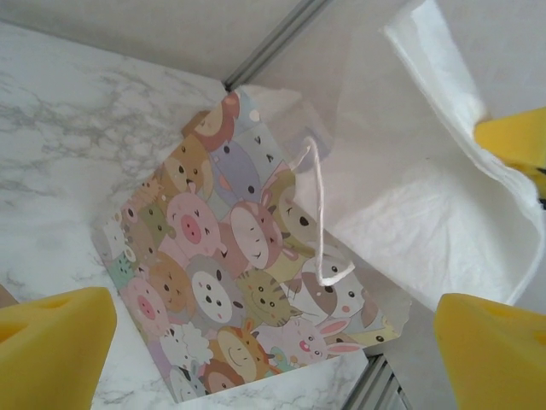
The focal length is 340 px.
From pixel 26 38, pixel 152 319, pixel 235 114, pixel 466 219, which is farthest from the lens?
pixel 26 38

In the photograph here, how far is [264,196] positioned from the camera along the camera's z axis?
0.25 m

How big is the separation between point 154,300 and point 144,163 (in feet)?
0.77

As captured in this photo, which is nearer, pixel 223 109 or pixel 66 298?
pixel 66 298

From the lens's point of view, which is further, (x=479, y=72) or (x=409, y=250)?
(x=479, y=72)

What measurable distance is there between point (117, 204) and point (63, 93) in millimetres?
177

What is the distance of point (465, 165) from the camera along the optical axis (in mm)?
177

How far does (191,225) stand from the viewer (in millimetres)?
291

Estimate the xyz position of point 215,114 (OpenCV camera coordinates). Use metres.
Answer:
(-0.043, -0.068, 0.255)

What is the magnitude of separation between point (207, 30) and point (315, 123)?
1.488ft

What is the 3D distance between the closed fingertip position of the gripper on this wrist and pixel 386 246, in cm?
10.8

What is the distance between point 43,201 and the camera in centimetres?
36.8

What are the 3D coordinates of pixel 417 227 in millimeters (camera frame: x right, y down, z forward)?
(80, 13, 182)

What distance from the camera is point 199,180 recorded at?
27.6cm

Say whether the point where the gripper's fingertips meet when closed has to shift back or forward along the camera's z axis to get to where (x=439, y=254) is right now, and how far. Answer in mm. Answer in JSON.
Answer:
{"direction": "forward", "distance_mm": 85}

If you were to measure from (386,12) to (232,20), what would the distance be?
302 millimetres

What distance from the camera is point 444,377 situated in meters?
0.66

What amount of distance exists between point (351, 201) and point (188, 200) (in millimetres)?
150

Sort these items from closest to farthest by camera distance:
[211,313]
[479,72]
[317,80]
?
[211,313] → [479,72] → [317,80]

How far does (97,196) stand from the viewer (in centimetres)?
41.8

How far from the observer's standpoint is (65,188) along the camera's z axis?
0.39 metres

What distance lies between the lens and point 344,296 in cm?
23.2

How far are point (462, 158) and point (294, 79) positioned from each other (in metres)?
0.65

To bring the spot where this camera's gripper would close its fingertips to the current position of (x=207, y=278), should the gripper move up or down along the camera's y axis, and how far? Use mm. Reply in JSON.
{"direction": "down", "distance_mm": 36}

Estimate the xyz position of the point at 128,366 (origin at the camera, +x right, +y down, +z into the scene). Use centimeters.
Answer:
(-15.1, 17.2, 34.8)

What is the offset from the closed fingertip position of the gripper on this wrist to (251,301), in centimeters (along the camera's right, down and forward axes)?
(-1.8, 5.1, 18.0)

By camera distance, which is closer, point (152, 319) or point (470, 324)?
point (470, 324)
